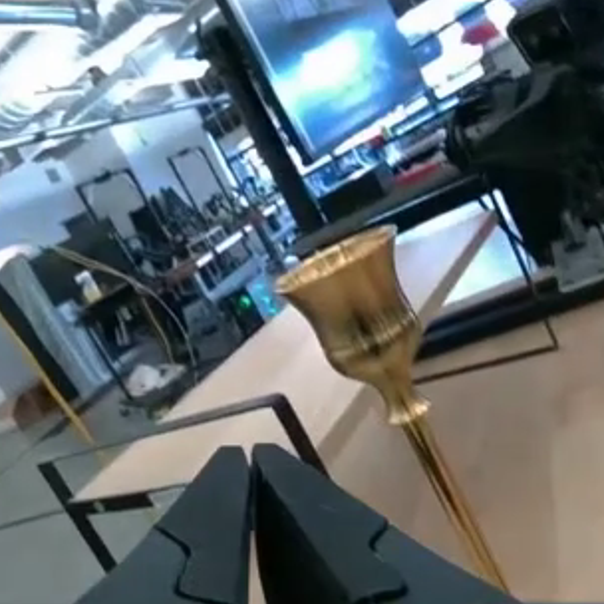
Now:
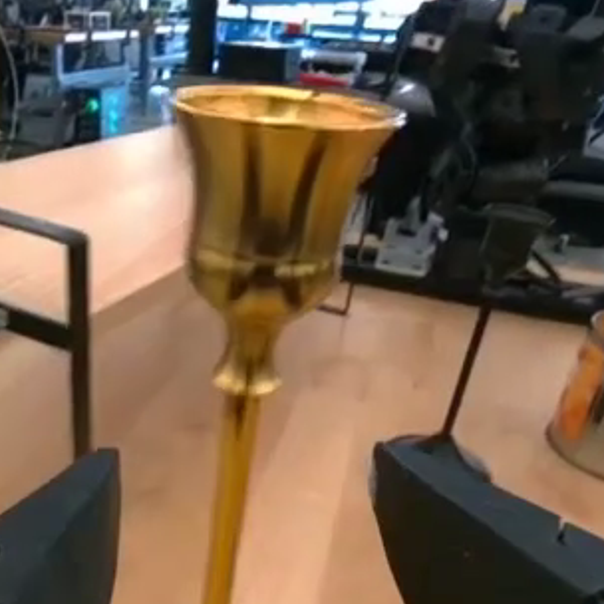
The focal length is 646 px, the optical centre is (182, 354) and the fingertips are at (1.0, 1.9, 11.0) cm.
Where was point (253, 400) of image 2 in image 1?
[415, 423]
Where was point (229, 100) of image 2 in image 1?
[305, 272]
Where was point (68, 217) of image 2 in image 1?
[267, 388]
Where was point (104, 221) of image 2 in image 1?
[295, 378]
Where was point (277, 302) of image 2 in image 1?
[395, 358]
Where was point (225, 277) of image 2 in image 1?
[354, 360]
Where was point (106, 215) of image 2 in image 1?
[295, 373]
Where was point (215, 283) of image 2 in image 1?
[352, 366]
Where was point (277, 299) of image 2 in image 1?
[394, 355]
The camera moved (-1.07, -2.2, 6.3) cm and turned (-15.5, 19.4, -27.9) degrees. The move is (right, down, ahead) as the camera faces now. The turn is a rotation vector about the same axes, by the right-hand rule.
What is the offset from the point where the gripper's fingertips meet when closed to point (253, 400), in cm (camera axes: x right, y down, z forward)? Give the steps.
Same point in image 1: (415, 423)
Lens distortion: small
With the camera's turn undone = (415, 423) rotated by (15.5, -19.4, 27.9) degrees = (179, 298)
Shift in y = 298 − 400 = -102 px
Pixels from centre = 298 − 354 = -56 px
Depth = (focal length × move down − pixels from centre × move ahead) / shift = (646 × (-2.2) − (-56) × 6.3) / (-102) = (-1421.2 − (-352.8)) / (-102) = -1068.4 / (-102) = 10.5 cm
Right of the camera = (x − centre x) × depth / focal length = (253 − 182) × 10.5 / 646 = 1.2 cm
Down from the camera = (y − centre y) × depth / focal length = (400 − 354) × 10.5 / 646 = 0.7 cm
From the fingertips = (right, down, depth) − fingertips = (1.2, 0.7, 10.5) − (1.0, 1.9, 11.0) = (0.2, -1.2, -0.5) cm
Between the fingers? maybe
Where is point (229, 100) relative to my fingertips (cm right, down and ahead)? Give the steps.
Same point in image 1: (305, 272)
Lens distortion: small
With the camera's turn undone = (305, 272) rotated by (15.5, -19.4, 27.9) degrees = (162, 111)
Shift in x = 162 − 229 = -67 px
Pixels from centre = 162 − 182 = -20 px
Depth = (focal length × move right − pixels from centre × move ahead) / shift = (646 × (-1.07) − (-20) × 6.3) / (-67) = (-691.22 − (-126)) / (-67) = -565.22 / (-67) = 8.4 cm
Right of the camera = (x − centre x) × depth / focal length = (229 − 182) × 8.4 / 646 = 0.6 cm
Down from the camera = (y − centre y) × depth / focal length = (100 − 354) × 8.4 / 646 = -3.3 cm
From the fingertips = (right, down, depth) − fingertips = (0.6, -3.3, 8.4) − (1.0, 1.9, 11.0) = (-0.4, -5.2, -2.6) cm
Between the fingers? no
